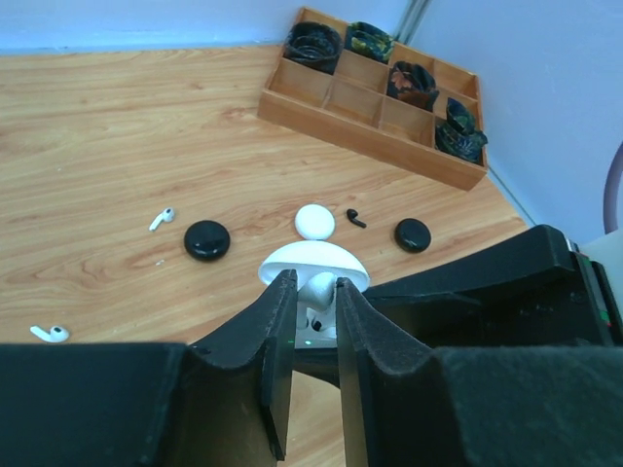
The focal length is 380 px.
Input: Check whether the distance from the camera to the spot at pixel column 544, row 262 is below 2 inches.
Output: No
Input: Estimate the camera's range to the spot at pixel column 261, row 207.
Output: Looks like 18.6 inches.
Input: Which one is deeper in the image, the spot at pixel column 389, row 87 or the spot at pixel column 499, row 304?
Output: The spot at pixel column 389, row 87 is deeper.
